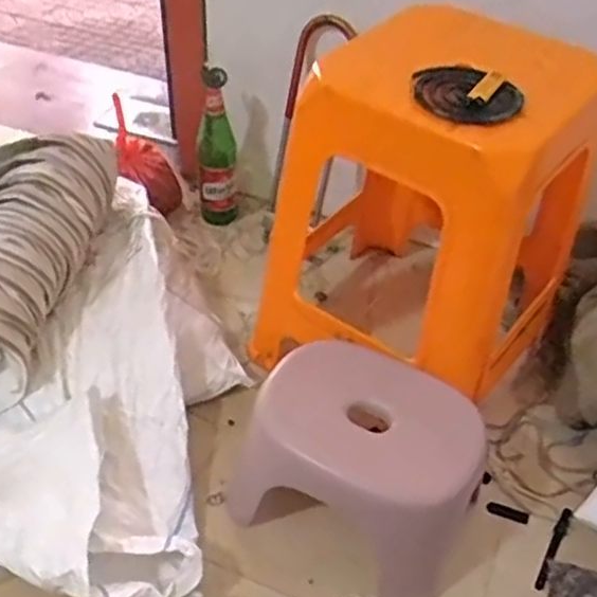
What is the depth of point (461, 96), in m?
0.77
